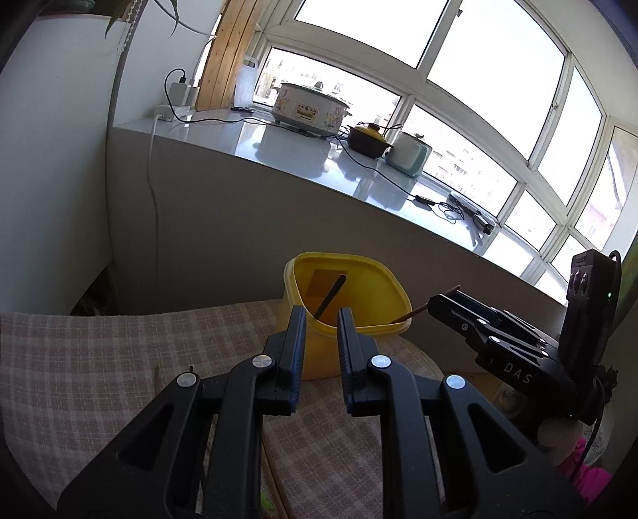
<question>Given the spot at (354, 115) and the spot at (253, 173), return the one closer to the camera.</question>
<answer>The spot at (253, 173).</answer>
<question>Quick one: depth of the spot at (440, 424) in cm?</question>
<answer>5.6 centimeters.</answer>
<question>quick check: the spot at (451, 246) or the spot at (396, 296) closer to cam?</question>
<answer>The spot at (396, 296).</answer>
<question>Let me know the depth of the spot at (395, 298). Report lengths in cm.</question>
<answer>30.0 centimeters.</answer>
